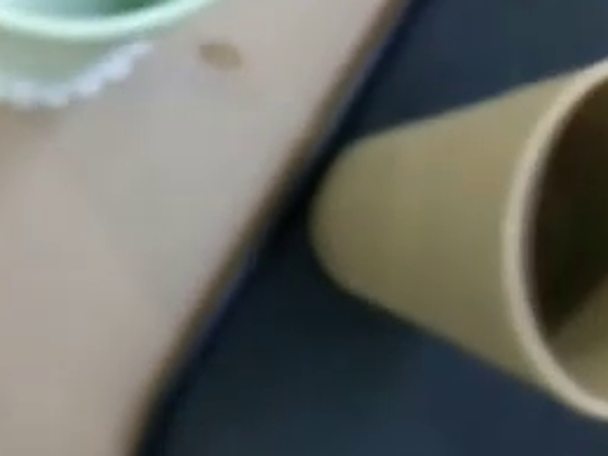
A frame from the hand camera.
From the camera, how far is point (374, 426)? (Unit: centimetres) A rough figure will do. 34 centimetres from the camera.
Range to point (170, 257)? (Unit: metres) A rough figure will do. I'd say 0.31 metres.
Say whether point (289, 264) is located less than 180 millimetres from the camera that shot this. no
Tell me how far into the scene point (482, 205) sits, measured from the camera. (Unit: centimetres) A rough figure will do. Its depth is about 19 centimetres.
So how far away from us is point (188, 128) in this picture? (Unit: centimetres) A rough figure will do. About 31 centimetres.
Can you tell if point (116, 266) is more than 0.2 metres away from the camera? yes
